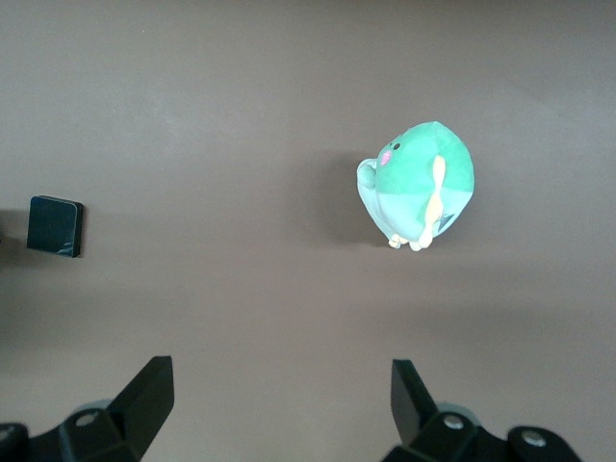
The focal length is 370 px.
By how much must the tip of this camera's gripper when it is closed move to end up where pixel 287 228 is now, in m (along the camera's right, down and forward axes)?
(-0.024, -0.066, 0.396)

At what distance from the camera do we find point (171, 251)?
0.571 m

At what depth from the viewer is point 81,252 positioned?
22.67 inches

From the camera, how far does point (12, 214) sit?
57.0 cm

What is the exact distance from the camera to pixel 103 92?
0.541m

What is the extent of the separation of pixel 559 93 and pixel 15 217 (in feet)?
2.715

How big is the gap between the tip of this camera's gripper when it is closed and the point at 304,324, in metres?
0.424

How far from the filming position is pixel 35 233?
21.99 inches

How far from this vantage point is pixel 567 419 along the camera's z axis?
58.4 centimetres

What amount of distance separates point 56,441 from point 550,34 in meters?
0.662

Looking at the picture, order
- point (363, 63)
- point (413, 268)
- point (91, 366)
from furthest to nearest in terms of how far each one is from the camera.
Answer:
1. point (91, 366)
2. point (413, 268)
3. point (363, 63)

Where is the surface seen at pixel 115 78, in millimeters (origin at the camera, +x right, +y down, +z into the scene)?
(-283, -224, 537)

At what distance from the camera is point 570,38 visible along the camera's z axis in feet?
1.675

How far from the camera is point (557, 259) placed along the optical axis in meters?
0.553

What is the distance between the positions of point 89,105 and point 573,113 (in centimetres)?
69.9

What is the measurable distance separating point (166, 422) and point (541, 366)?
0.608 metres

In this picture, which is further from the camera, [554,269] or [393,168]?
[554,269]

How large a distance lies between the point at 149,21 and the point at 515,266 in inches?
25.28

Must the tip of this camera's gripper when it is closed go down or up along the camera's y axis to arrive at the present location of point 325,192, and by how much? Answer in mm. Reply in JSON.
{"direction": "up", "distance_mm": 119}

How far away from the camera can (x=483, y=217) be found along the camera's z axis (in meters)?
0.548

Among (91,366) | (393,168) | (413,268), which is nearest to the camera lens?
(393,168)

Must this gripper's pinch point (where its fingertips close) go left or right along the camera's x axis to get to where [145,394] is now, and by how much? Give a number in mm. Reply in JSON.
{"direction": "left", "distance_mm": 45}

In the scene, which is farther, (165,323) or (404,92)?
(165,323)

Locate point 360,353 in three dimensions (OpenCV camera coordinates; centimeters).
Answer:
(7.8, 19.0, 58.3)

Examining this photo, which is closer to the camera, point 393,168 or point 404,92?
point 393,168

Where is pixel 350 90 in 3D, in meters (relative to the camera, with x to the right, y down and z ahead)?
(0.058, -0.202, 0.530)

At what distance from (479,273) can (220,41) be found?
1.669ft
